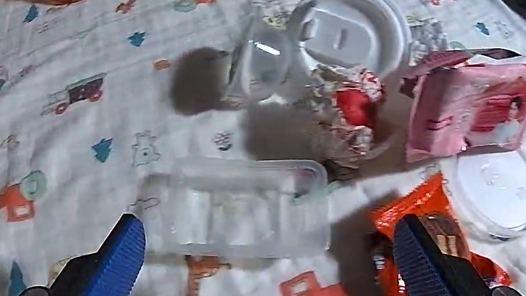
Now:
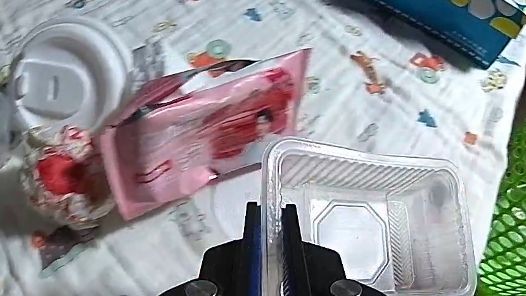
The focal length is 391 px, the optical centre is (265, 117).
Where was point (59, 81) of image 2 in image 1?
[347, 34]
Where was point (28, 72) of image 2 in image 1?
[318, 19]
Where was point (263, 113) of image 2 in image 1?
[516, 100]
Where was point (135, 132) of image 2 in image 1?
[445, 81]
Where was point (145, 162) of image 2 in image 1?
[441, 110]
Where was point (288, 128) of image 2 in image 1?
[524, 121]
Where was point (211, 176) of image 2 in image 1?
[464, 146]
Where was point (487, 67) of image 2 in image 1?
out of view
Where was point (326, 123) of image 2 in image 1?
out of view
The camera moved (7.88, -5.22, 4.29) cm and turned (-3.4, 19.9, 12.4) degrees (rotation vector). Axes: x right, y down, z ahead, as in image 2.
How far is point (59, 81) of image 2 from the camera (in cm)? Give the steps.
In image 1: (347, 34)
Lens distortion: too large to triangulate
Estimated depth ≈ 22.1 cm
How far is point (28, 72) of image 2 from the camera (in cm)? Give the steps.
In image 1: (318, 19)
Lens distortion: too large to triangulate
Estimated depth ≈ 21.5 cm
